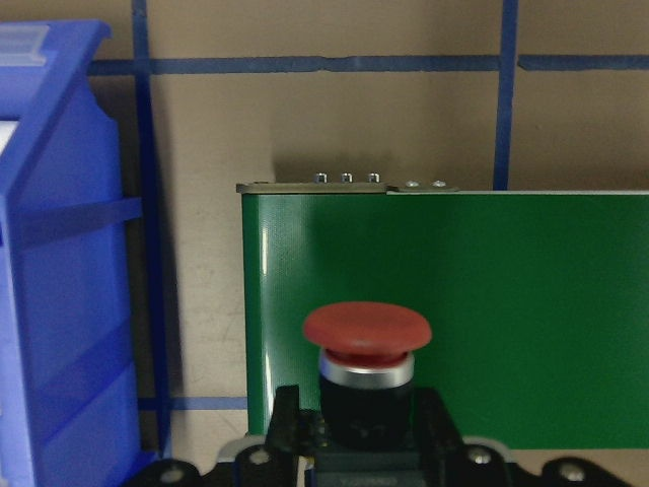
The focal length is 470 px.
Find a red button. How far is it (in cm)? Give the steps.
Position in the image: (352, 329)
Edge pixels: (304, 328), (431, 332)
Span in pixels = sqrt((431 - 304)**2 + (332 - 328)**2) = 127 px
Real span ~ 4.0 cm
Distance from the camera = focal length * real span / span in pixels = 470 * 4.0 / 127 = 14.8 cm
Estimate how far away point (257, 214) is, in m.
0.254
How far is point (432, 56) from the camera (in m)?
0.306
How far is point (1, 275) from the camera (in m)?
0.191
